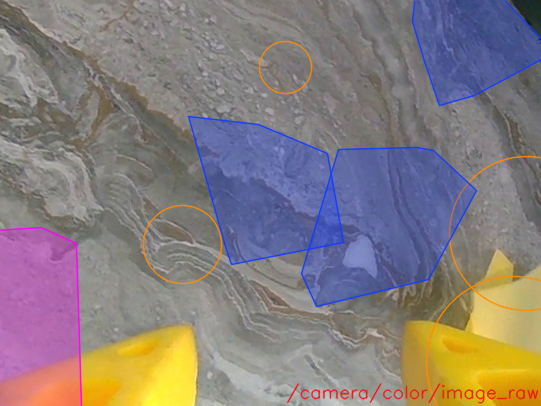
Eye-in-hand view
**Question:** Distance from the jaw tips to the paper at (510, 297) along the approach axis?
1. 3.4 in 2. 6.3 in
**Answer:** 2

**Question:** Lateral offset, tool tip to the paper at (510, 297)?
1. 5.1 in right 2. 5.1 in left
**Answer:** 1

